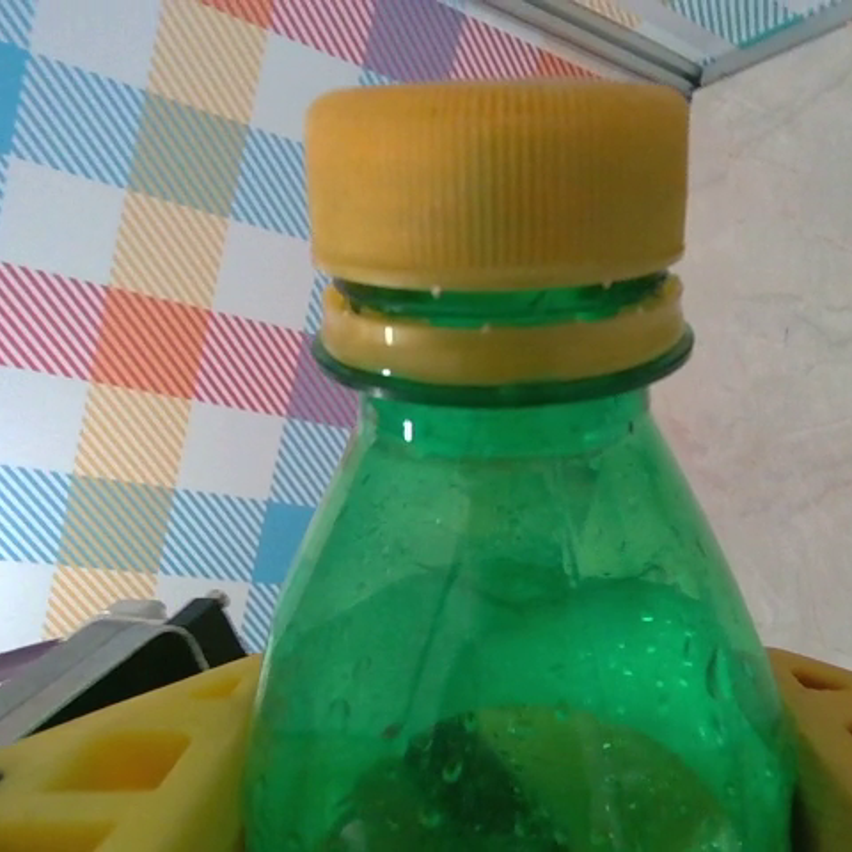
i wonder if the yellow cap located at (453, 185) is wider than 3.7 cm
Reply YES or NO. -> NO
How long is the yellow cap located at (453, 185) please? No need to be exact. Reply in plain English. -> Roughly 3 cm at its longest.
